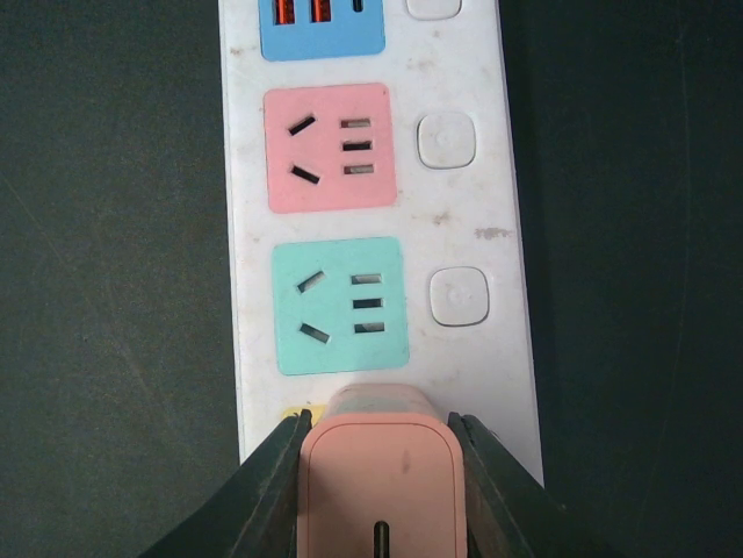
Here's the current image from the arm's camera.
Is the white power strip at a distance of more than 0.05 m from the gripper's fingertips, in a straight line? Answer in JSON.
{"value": true}
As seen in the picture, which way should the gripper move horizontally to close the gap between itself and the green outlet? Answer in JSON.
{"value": "left"}
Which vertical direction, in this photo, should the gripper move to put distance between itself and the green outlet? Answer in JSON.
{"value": "down"}
